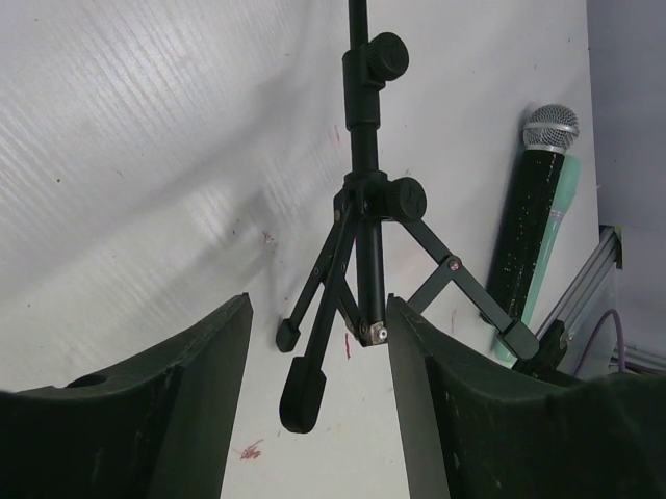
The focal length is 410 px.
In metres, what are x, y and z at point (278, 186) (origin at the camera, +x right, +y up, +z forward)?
(-0.036, 0.042, 0.256)

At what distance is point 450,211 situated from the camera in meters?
0.374

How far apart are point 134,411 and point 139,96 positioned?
0.589ft

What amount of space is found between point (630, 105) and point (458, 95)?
0.342m

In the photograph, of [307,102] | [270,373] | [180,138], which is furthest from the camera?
[270,373]

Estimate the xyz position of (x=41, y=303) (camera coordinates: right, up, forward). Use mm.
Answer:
(-138, -23, 188)

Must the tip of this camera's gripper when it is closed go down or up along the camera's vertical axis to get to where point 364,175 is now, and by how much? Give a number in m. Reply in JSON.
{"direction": "up", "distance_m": 0.058}

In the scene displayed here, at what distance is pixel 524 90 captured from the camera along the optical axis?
413 mm

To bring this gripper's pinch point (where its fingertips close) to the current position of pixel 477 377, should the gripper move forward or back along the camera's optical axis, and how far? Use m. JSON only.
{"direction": "back", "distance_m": 0.074}

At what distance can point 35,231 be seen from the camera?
18.2cm

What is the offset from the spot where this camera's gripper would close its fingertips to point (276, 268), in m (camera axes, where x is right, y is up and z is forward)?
(-0.033, 0.009, 0.118)

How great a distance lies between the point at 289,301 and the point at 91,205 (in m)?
0.134

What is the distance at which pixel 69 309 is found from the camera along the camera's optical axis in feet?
0.644

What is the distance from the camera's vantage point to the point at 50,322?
192 millimetres

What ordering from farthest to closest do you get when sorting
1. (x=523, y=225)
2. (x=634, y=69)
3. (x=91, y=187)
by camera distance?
(x=634, y=69) → (x=523, y=225) → (x=91, y=187)

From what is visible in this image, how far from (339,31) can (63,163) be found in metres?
0.180

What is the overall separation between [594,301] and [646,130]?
0.274 metres

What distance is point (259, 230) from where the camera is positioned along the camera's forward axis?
254 mm

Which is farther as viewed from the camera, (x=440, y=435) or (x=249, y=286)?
(x=249, y=286)

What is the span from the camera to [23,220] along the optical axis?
17.8cm

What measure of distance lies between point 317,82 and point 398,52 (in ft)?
0.251

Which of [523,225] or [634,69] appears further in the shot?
[634,69]

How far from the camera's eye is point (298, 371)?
0.130 meters

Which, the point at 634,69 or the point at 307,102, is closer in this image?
the point at 307,102

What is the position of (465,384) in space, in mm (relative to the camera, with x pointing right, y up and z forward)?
(23, -23, 71)

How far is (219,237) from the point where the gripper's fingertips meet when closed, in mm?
112

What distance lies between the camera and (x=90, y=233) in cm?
19.5
